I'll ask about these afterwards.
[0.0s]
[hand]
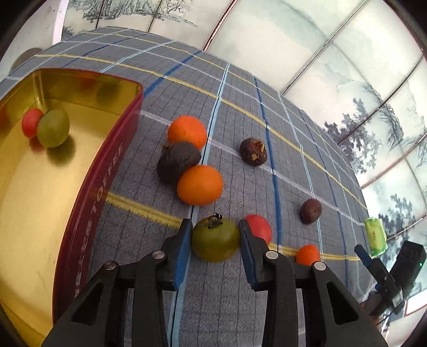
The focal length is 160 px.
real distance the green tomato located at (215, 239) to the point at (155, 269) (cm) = 4.6
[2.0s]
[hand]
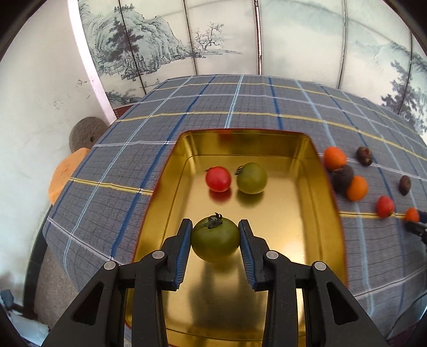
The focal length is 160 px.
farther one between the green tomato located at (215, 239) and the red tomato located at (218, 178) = red tomato
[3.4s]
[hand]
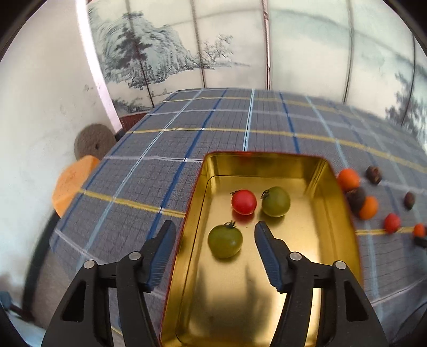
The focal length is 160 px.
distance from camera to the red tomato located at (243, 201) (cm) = 19.0
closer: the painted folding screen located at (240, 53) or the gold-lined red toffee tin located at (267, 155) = gold-lined red toffee tin
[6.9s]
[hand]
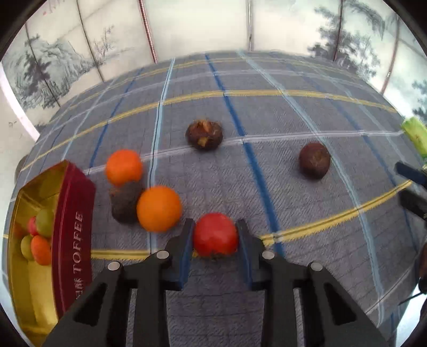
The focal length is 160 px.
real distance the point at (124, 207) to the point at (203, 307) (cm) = 10.0
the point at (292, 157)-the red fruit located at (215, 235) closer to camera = red fruit located at (215, 235)
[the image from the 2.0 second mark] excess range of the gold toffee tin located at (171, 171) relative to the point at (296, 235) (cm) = 3.0
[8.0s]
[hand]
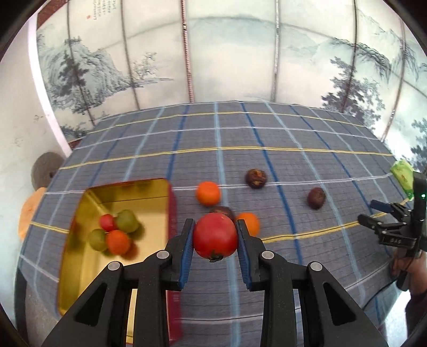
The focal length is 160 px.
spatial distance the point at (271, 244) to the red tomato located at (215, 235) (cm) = 15.6
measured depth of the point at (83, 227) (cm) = 21.3
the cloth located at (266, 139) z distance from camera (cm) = 40.1
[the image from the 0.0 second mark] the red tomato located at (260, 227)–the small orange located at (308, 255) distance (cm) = 7.8
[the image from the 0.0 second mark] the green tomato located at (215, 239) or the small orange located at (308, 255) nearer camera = green tomato
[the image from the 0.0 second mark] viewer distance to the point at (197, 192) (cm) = 12.4
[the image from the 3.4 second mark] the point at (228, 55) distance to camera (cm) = 79.1
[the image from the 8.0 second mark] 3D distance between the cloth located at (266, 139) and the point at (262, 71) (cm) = 64.3
